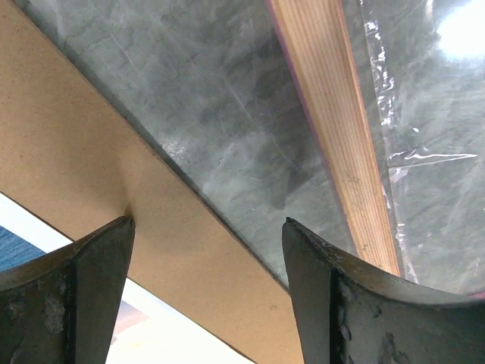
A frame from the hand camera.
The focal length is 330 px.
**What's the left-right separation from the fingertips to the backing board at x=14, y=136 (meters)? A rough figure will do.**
0.07 m left

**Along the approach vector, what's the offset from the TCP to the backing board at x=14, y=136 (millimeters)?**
~10 mm

